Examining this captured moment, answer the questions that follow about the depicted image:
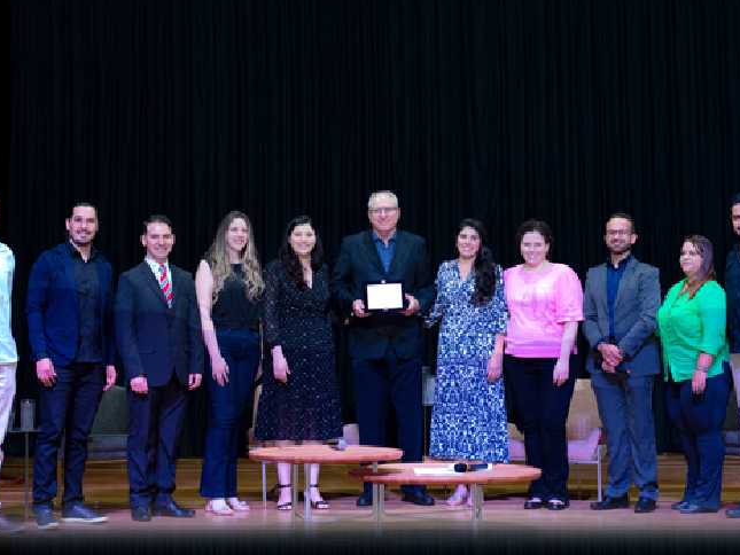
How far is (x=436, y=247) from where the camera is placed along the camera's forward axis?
993 centimetres

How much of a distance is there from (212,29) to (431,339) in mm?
3430

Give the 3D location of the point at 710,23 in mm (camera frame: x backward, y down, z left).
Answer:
(-9725, -2218, -2974)

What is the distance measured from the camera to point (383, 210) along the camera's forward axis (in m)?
6.12

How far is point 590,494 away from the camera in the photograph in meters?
6.76

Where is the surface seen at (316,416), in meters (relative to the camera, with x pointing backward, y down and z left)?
(-6.02, 0.74, 0.29)

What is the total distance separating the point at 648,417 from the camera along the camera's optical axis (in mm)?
5939

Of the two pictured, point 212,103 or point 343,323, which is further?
point 212,103

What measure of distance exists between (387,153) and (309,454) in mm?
5131

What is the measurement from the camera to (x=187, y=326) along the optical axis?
5.79m

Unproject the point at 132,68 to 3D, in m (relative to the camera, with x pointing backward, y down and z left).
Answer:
(-10.22, -1.90, 2.15)

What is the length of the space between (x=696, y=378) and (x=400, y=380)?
5.12 ft

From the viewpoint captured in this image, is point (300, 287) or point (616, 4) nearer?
point (300, 287)

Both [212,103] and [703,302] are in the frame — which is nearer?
[703,302]

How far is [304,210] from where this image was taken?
10101 millimetres

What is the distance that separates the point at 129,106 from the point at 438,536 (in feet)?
21.3

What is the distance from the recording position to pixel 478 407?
6.06 m

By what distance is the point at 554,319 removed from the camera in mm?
6030

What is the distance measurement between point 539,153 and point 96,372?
537 centimetres

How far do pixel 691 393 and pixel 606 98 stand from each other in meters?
4.67

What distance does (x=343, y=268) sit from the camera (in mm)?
6220
